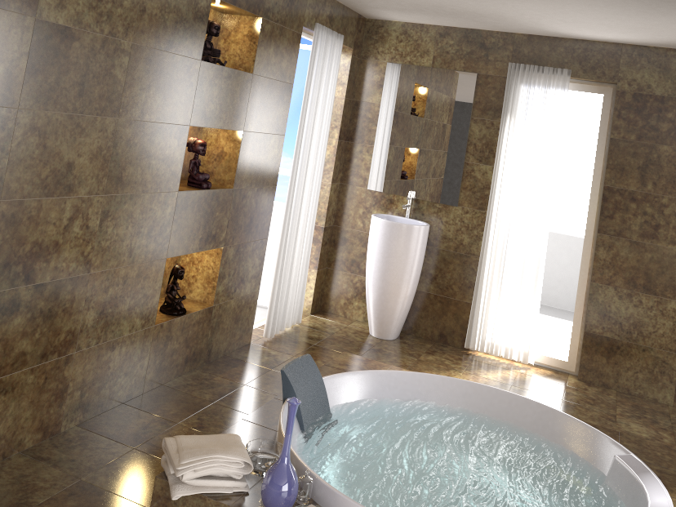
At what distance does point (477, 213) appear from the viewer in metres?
5.63

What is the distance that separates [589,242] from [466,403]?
1.83 m

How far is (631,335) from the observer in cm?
533

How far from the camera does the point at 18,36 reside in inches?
101

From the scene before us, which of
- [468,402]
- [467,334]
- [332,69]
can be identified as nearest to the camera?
[468,402]

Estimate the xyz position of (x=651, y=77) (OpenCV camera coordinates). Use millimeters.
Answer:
(2315, -1266, 5030)

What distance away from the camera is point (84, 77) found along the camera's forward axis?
2.95 meters

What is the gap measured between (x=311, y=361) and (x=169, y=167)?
1.27 m

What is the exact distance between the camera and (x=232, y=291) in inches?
184

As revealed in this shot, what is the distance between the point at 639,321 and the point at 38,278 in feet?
13.4

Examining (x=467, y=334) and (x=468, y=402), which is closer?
(x=468, y=402)

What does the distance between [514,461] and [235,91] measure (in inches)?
96.2

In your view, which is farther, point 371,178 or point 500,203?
point 371,178

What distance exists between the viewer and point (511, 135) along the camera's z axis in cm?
541

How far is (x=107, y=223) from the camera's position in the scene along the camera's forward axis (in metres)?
3.36

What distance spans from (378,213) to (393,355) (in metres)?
1.18

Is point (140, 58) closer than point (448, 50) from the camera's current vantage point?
Yes

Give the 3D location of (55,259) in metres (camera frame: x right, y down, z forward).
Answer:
(-1.20, 0.02, 3.12)

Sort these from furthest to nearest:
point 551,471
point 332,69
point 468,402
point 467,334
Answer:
point 467,334 > point 332,69 > point 468,402 > point 551,471

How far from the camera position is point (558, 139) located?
532 cm

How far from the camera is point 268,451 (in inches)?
130

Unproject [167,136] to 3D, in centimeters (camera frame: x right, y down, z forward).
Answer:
(-88, -59, 361)

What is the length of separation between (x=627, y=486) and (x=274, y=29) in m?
3.10
